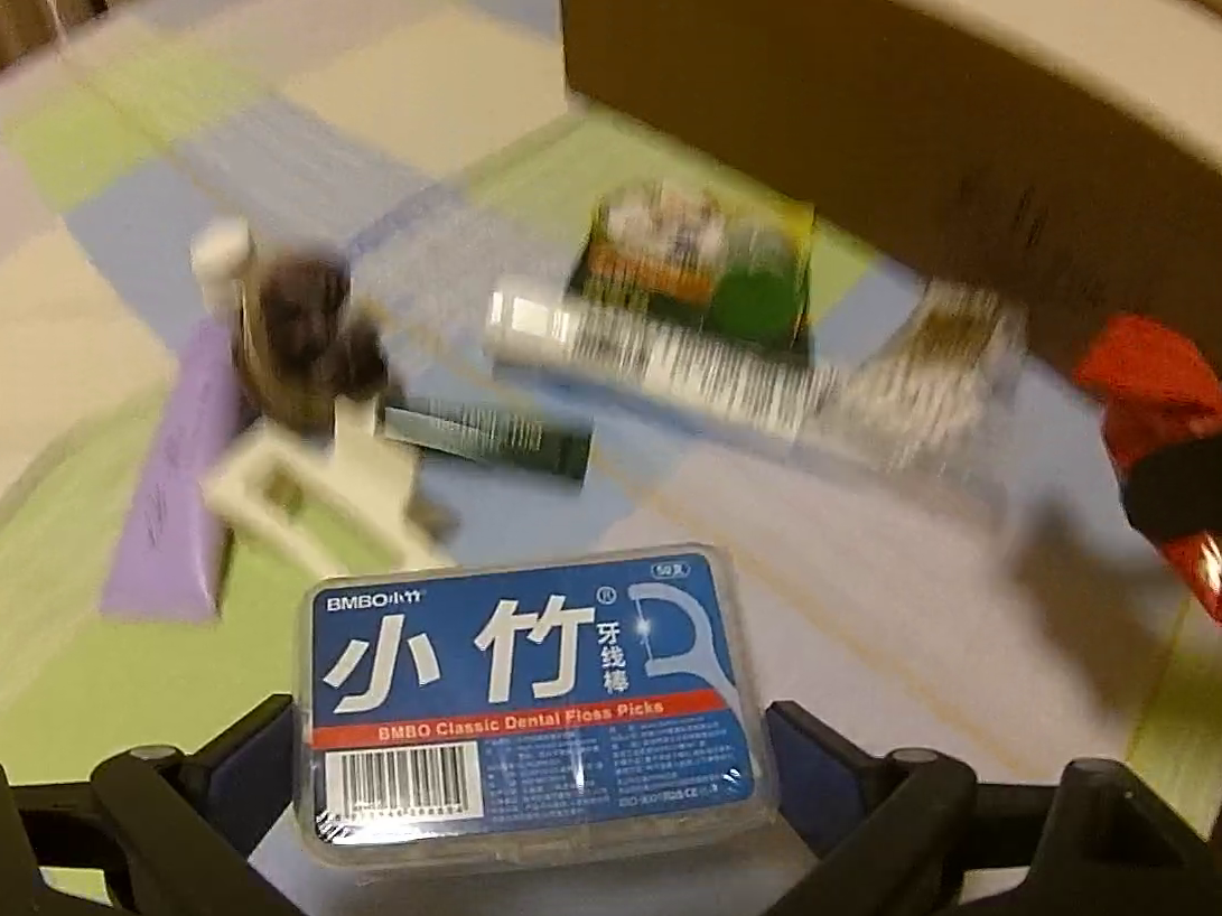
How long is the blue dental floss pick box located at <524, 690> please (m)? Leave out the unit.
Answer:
0.081
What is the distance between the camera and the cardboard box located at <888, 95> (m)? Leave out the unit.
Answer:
0.263
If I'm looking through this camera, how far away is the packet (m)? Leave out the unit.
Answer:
0.135
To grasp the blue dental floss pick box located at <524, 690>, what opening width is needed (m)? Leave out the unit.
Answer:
0.054
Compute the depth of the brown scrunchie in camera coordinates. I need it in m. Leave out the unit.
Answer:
0.257
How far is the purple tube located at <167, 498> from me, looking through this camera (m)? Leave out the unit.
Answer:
0.258
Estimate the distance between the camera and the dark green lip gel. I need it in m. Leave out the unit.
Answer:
0.269
